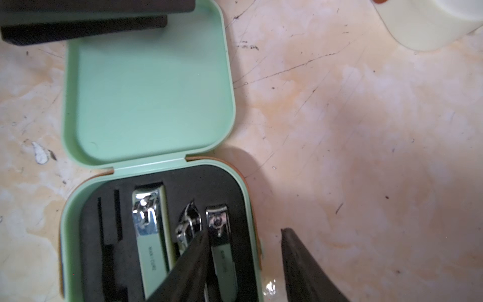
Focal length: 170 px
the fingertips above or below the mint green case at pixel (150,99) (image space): below
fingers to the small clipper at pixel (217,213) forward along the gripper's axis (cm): 1.2
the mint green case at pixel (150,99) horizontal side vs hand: left
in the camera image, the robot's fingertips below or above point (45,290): above
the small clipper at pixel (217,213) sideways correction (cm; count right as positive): -1.5
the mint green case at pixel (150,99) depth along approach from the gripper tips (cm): 5.1
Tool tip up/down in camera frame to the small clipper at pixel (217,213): up
